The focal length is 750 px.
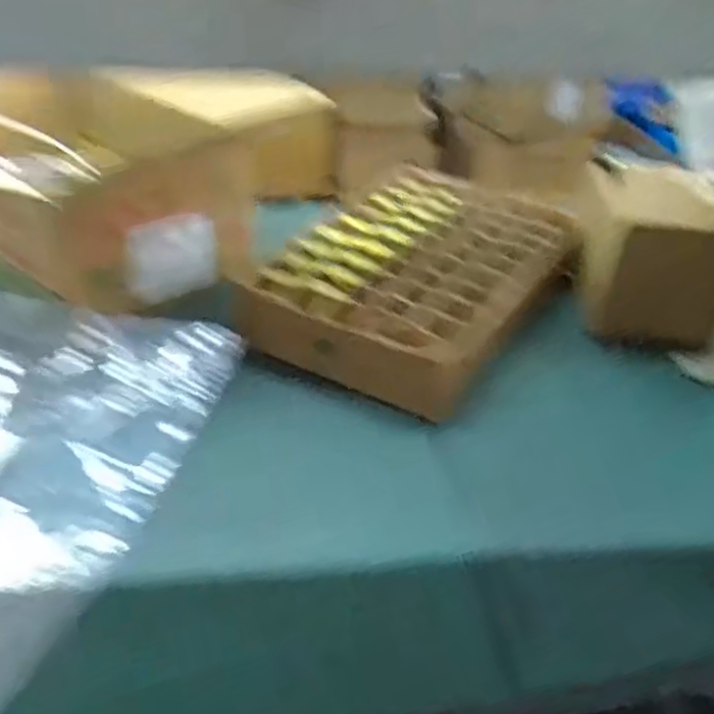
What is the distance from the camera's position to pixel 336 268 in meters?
0.82

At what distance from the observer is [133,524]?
1.979 feet

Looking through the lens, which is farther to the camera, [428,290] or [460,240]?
[460,240]

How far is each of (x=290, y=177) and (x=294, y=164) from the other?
0.123 ft

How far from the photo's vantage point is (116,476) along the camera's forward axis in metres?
0.63

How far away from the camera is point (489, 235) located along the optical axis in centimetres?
91.2

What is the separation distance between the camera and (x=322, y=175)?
210.0cm

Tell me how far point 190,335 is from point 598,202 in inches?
19.47

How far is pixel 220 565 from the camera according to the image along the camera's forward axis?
595mm

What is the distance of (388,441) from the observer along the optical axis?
688mm

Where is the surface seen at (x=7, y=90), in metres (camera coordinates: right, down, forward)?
(-0.474, -0.362, 1.018)

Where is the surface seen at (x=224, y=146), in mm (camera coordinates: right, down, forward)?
(-145, -231, 824)

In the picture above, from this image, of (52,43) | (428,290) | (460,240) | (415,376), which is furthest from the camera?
(52,43)

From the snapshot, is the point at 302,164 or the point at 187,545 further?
the point at 302,164

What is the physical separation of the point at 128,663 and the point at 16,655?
0.07 m

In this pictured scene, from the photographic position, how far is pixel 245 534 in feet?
2.03

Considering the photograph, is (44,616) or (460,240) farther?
(460,240)

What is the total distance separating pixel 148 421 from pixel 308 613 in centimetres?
22.9

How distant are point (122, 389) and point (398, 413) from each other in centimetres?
25.5

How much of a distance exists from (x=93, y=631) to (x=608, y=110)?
238.5 centimetres

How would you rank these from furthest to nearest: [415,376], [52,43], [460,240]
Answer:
1. [52,43]
2. [460,240]
3. [415,376]

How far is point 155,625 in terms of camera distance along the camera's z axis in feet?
1.80

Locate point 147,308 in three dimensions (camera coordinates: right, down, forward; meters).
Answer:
(-0.232, -0.054, 0.833)
